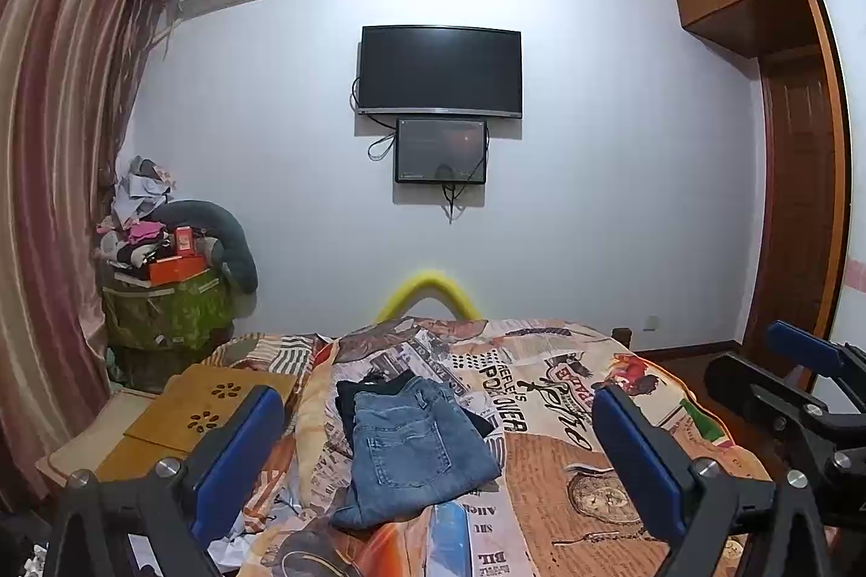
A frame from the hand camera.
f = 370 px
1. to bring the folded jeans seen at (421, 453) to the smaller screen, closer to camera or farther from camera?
farther
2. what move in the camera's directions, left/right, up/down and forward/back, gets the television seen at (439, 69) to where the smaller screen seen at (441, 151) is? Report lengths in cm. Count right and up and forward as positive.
+0.5, -37.4, +8.6
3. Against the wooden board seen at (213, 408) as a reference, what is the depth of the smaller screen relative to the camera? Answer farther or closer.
farther
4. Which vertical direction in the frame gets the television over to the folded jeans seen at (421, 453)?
down
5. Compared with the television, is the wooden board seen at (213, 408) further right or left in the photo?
left
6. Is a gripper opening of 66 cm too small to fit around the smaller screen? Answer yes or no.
No.
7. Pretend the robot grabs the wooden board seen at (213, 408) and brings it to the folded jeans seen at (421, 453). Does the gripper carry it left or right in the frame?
right
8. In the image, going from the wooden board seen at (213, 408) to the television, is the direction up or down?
up
